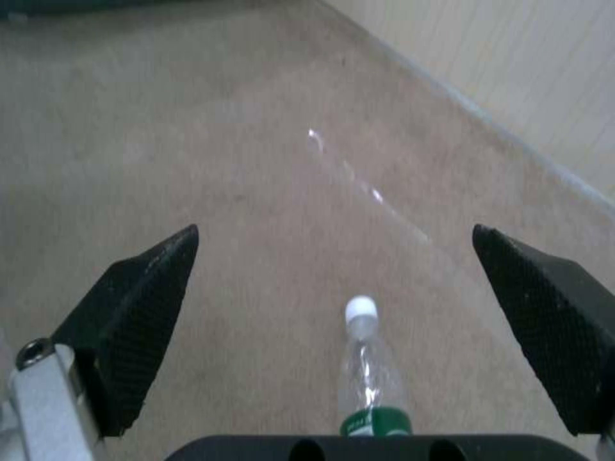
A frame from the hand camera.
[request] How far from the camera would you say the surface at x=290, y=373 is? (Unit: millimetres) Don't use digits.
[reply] two hundred seventy-seven millimetres
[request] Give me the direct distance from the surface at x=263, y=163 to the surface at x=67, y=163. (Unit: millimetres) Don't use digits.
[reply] two hundred twenty-four millimetres
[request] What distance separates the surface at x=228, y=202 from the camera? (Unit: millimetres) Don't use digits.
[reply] three hundred sixty-nine millimetres
